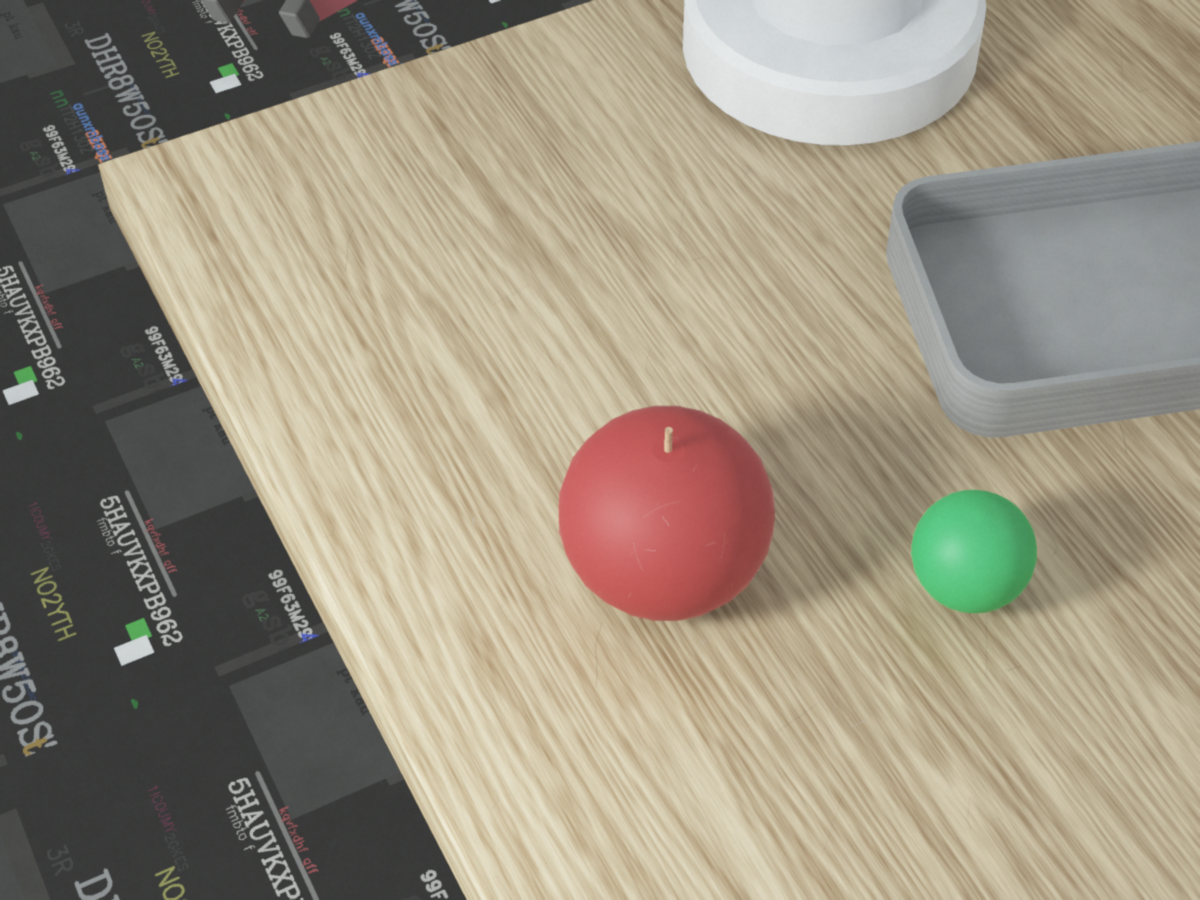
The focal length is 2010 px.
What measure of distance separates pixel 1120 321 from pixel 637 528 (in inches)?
9.65

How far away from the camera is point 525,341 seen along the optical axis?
78.9 centimetres

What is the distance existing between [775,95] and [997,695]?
0.286m

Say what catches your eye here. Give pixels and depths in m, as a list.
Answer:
- ball (974, 551): 0.675 m

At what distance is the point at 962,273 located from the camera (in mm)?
806

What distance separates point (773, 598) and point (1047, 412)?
0.130 metres

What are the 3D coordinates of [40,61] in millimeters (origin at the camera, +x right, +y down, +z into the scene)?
(-634, -440, 2281)

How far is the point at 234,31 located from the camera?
231.3cm

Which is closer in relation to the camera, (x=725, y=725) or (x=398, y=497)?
(x=725, y=725)

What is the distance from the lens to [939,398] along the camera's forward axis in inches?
30.18

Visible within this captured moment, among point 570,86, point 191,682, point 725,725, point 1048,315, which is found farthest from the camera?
point 191,682

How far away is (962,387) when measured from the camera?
0.744 meters

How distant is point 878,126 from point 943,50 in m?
0.041

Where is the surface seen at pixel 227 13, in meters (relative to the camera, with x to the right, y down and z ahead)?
(-0.105, -0.123, 0.565)

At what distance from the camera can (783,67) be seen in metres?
0.838

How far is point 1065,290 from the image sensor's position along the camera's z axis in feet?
2.625

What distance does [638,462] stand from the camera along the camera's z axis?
663 mm

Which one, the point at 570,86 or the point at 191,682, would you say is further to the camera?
the point at 191,682
